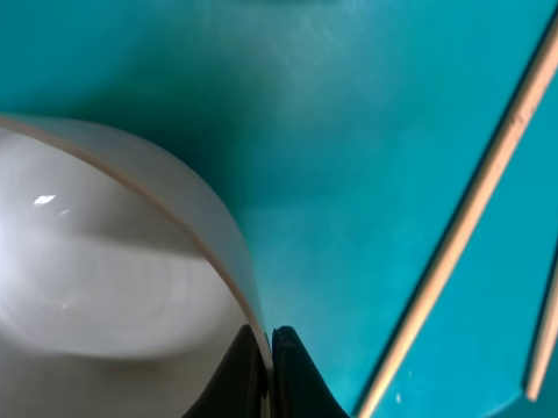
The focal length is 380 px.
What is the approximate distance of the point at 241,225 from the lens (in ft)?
0.44

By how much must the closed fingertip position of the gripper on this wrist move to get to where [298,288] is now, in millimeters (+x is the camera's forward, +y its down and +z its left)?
(49, -4, -11)

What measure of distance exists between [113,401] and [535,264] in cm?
17.0

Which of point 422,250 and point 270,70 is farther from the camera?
point 422,250

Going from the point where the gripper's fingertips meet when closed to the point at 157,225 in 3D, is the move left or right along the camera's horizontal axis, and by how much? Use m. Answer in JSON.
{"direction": "left", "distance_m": 0.037}

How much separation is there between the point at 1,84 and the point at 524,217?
19.0 cm

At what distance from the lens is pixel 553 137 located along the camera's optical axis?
142 mm

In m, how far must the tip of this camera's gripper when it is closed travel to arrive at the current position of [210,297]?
0.04

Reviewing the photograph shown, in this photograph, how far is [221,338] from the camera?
12.9 cm

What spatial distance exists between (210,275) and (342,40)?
9.0cm

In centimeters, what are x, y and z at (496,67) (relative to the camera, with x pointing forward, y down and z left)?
(13.2, -4.9, -7.6)

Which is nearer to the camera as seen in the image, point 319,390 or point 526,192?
point 319,390

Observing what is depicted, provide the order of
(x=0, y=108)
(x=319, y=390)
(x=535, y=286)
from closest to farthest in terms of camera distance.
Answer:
(x=319, y=390) < (x=0, y=108) < (x=535, y=286)

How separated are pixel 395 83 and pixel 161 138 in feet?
0.27

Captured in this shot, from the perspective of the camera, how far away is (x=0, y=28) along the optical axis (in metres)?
0.11

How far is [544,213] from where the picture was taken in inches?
5.92

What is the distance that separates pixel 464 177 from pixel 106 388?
14.9 cm

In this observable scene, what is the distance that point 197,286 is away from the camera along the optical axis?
13.1cm

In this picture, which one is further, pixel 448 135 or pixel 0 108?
pixel 448 135

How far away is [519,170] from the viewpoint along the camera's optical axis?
14.4 cm

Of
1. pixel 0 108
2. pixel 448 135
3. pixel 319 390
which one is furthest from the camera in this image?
pixel 448 135

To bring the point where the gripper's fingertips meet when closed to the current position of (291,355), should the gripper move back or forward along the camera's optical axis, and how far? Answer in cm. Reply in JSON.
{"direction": "back", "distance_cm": 2.1}

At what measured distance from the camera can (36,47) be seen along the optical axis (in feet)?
0.36

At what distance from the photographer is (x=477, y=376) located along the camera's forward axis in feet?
0.55

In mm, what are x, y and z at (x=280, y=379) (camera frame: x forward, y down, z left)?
(67, 31, 0)

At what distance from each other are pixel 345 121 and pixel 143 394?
0.12 meters

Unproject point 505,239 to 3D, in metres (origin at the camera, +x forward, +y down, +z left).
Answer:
(0.151, 0.012, -0.090)
